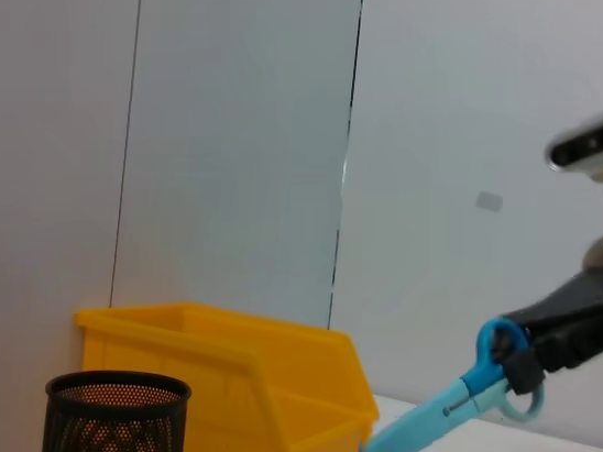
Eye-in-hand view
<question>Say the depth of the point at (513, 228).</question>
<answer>I'd estimate 81.7 cm.</answer>
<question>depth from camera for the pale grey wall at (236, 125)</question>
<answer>It's roughly 70.4 cm from the lens.</answer>
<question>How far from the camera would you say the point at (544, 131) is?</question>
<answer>Around 80.7 cm.</answer>
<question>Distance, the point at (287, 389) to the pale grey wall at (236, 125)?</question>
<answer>About 28.2 cm, straight-line.</answer>
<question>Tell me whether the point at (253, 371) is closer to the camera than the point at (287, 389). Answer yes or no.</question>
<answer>yes</answer>
